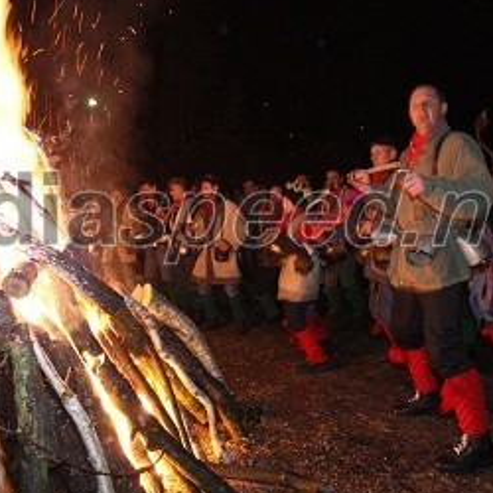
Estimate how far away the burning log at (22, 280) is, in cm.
380.9
